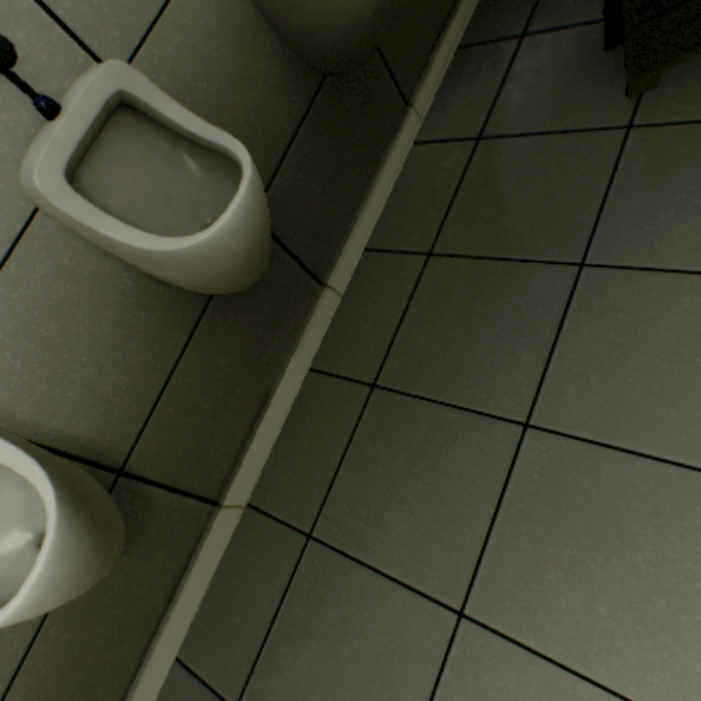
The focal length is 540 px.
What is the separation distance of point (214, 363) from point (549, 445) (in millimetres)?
957

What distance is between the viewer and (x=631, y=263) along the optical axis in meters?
1.47

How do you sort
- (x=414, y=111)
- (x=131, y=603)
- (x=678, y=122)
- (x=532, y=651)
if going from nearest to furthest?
(x=532, y=651) → (x=131, y=603) → (x=678, y=122) → (x=414, y=111)

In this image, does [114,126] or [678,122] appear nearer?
[114,126]

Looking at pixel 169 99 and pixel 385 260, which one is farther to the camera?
pixel 385 260

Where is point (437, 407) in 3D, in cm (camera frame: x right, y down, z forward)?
(25, 17, 157)

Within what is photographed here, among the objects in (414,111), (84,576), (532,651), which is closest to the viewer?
(84,576)

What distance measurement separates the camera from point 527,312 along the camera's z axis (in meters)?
1.56

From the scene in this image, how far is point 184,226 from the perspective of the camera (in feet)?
4.33

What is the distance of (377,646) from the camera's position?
1342mm

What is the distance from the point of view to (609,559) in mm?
1181

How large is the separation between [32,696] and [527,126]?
2.24 meters

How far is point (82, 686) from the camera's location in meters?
1.41

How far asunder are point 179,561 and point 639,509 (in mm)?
1268

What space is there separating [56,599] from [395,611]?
79 cm

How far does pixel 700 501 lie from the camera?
3.77ft

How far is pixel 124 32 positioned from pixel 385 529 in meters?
1.38

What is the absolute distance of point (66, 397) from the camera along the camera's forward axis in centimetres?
126

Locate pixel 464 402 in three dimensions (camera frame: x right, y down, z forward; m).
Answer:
(0.33, 0.15, 1.53)

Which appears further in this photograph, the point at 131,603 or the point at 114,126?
the point at 131,603

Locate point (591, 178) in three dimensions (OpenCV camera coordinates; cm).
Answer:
(74, -52, 166)

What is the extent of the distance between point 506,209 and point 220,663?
1654 millimetres

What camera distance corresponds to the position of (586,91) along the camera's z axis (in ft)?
5.98
